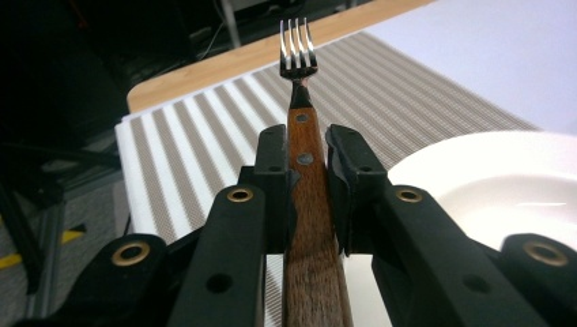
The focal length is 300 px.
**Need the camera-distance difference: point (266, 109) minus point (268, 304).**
4.6 inches.

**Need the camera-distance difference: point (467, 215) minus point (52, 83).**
-40.8 inches.

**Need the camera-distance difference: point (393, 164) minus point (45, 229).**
-34.5 inches.

